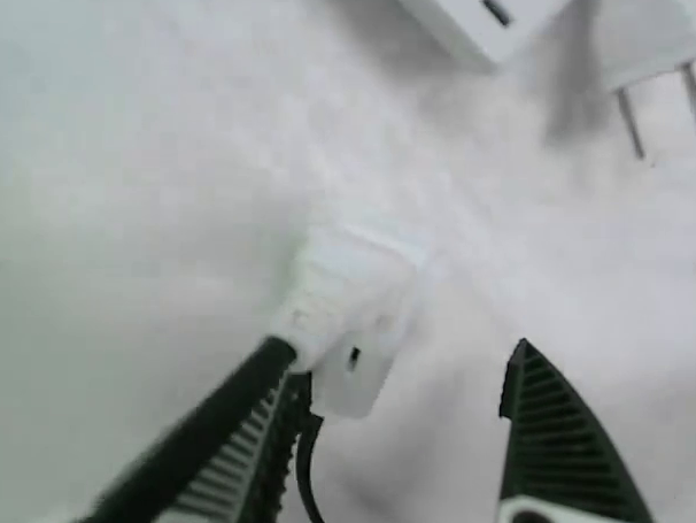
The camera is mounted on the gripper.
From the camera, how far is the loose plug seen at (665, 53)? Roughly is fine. 4 in
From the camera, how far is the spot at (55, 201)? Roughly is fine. 5 in
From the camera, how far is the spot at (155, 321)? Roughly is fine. 6 in
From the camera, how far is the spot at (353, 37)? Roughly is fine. 5 in
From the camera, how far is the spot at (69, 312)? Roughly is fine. 6 in
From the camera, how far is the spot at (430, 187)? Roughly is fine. 5 in
